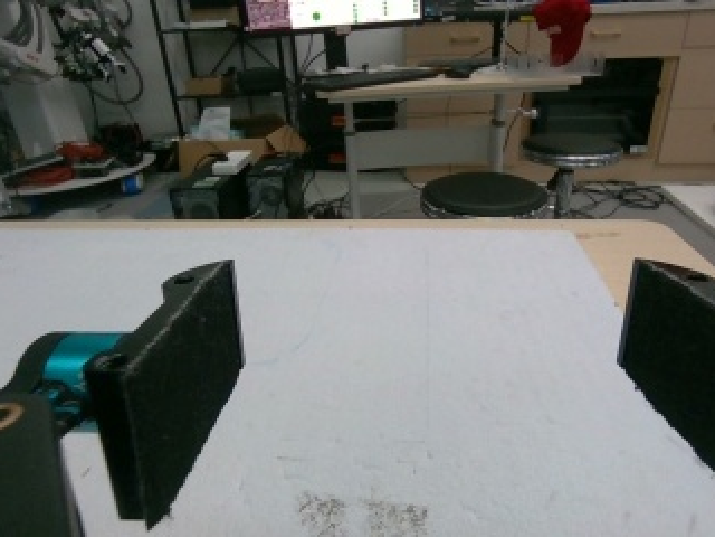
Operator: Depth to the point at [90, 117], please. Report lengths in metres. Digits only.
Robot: 3.25
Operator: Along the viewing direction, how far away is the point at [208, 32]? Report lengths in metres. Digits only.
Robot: 3.19
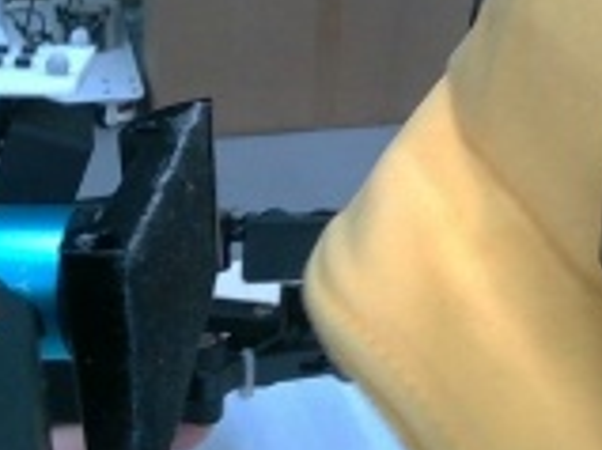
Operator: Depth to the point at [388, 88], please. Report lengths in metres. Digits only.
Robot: 1.90
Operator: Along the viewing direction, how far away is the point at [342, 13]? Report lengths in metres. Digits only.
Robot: 1.76
